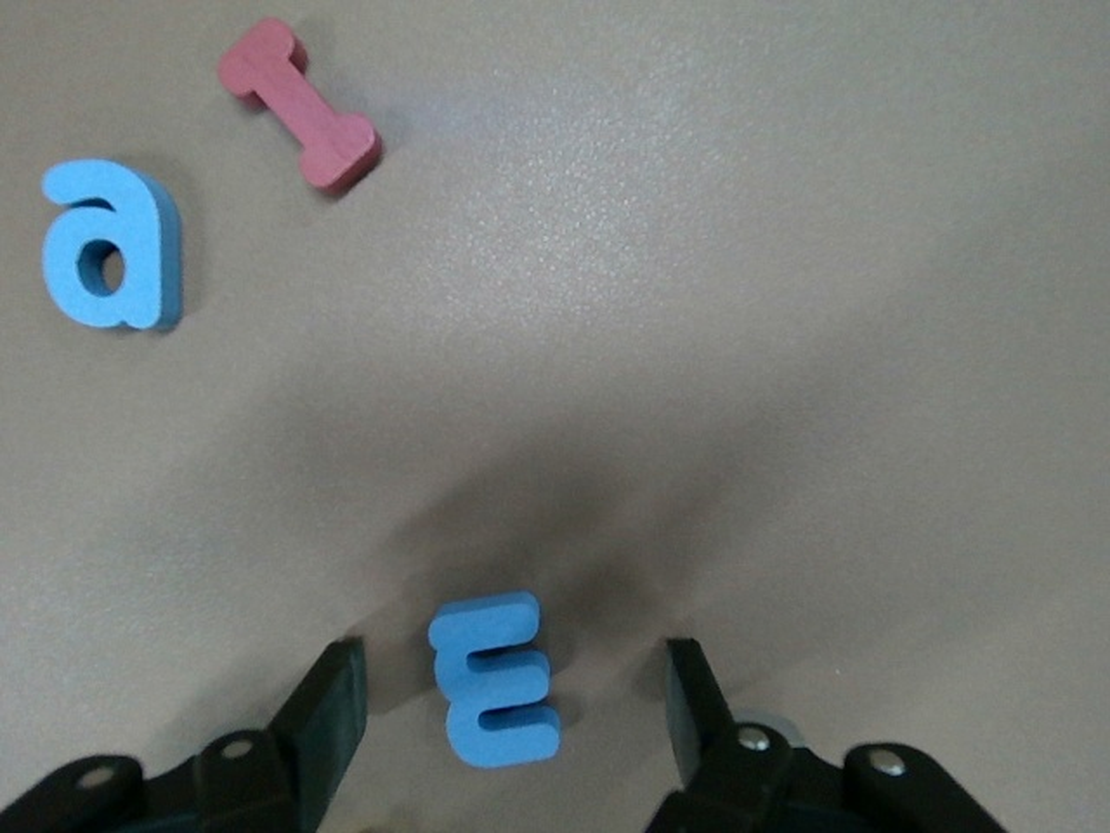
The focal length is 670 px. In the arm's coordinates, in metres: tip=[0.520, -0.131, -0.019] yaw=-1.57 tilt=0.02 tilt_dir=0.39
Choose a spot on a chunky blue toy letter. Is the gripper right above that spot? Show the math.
Chunky blue toy letter: pixel (122, 212)
Spot straight below the gripper: (514, 663)
Offset right in the image ≈ -0.075 m
Offset up in the image ≈ 0.105 m
Image right, in the arm's axes = (cos(yaw), sin(yaw)) = (cos(-1.57), sin(-1.57)) = (0.001, -1.000)
Image up, in the arm's axes = (-sin(yaw), cos(yaw)) = (1.000, 0.001)
Move = offset right · image right + offset up · image up = -0.075 · (0.001, -1.000) + 0.105 · (1.000, 0.001) = (0.105, 0.075) m
Target = tip + move = (0.520, -0.131) + (0.105, 0.075) = (0.625, -0.056) m
Distance to move = √(0.105² + 0.075²) = 0.129 m
Lined up (within 0.02 m)? 0.129 ≥ 0.02, so no
